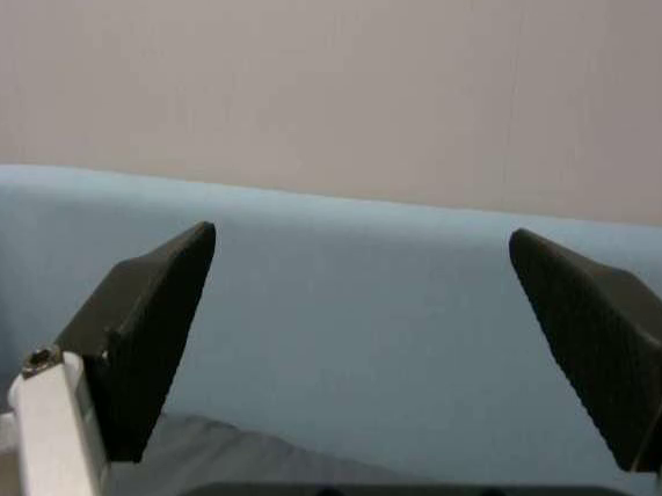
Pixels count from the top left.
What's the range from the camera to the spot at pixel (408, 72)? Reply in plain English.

In this image, the depth of the spot at pixel (408, 72) is roughly 71.2 cm.

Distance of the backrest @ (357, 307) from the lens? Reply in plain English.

The scene depth at the backrest @ (357, 307) is 68.0 cm.

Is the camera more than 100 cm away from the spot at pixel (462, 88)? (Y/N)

N

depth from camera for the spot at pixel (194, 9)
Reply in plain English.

From the viewpoint of this photo, the spot at pixel (194, 9) is 78.0 cm away.

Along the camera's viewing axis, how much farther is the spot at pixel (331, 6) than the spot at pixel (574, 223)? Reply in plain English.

The distance from the camera to the spot at pixel (331, 6) minus the distance to the spot at pixel (574, 223) comes out to 10.1 cm.

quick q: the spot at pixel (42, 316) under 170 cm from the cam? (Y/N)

Y

